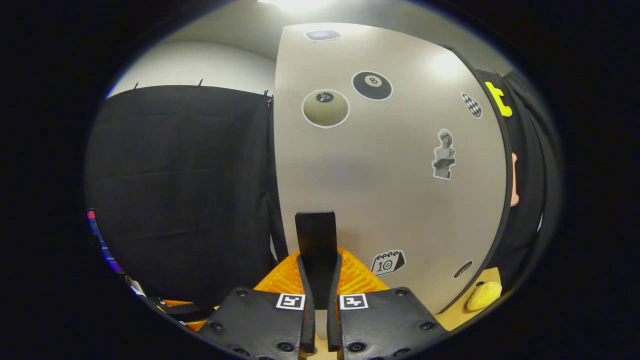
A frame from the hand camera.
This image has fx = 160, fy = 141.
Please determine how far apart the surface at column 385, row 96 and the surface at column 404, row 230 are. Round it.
Estimated: 15 centimeters.
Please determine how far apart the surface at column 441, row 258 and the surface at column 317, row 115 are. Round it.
Estimated: 22 centimeters.
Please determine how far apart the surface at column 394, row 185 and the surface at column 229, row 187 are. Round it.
Estimated: 106 centimeters.
